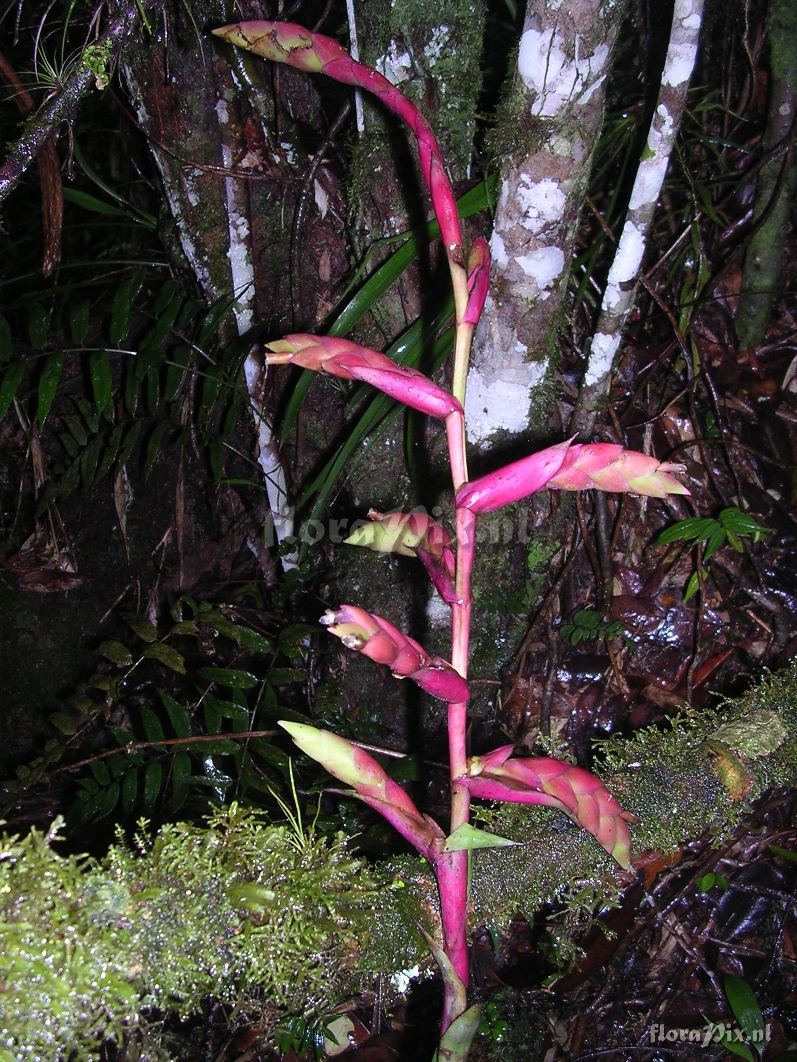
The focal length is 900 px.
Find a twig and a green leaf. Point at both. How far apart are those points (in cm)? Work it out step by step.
Twig: pixel (165, 741), depth ~ 75.4 cm
Green leaf: pixel (382, 285), depth ~ 76.3 cm
Gap across the image ~ 42.4 cm
Depth gap = 76.3 - 75.4 = 0.9 cm
Total distance = sqrt(gap across the image**2 + depth gap**2) = sqrt(42.4**2 + 0.9**2) = 42.4 cm
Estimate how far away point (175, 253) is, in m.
0.997
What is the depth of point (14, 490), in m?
1.080
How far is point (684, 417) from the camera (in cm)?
113.4
